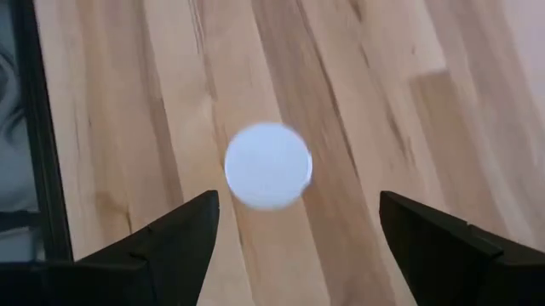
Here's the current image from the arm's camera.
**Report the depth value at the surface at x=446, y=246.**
0.071 m

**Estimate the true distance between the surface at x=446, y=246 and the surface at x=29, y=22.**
0.331 m

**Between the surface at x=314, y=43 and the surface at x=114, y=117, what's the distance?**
0.169 m

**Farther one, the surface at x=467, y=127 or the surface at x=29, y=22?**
The surface at x=29, y=22

